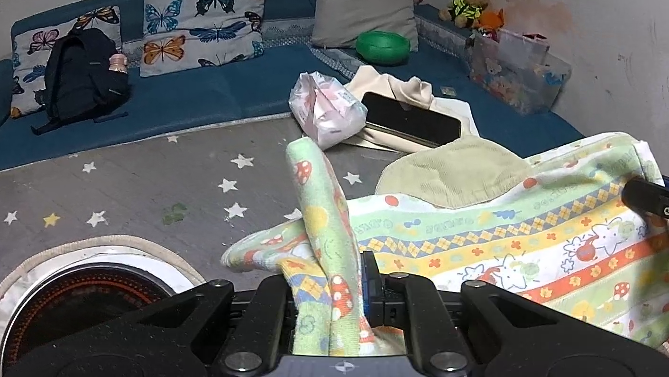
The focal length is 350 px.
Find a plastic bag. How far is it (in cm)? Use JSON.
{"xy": [325, 111], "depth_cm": 46.4}
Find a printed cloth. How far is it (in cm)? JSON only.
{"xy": [510, 249], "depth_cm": 18.8}
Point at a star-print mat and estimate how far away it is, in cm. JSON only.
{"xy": [107, 183], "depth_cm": 39.0}
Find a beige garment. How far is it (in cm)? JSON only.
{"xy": [449, 173], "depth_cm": 24.5}
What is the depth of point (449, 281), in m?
0.18
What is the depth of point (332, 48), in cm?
176.3
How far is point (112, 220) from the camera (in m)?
0.35
